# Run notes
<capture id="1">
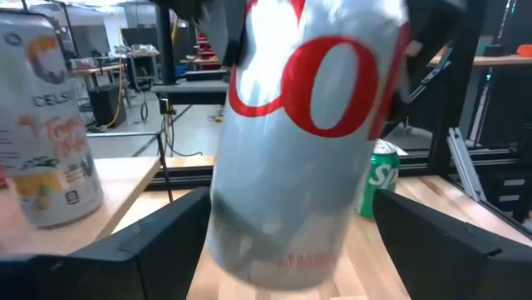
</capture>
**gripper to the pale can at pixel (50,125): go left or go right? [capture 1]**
The side of the gripper that the pale can at pixel (50,125) is on is the left.

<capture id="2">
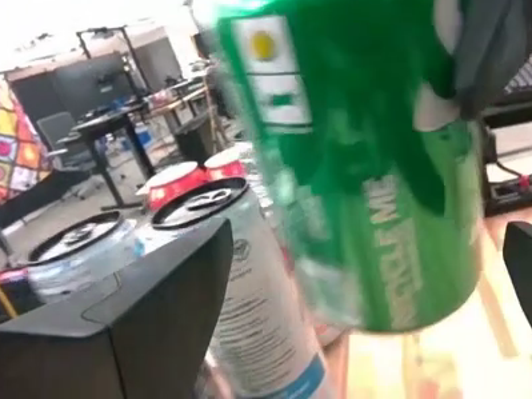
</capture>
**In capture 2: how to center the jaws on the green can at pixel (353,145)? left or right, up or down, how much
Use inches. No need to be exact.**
The lateral and vertical move bringing the gripper in line with the green can at pixel (353,145) is 0 inches left and 1 inch up.

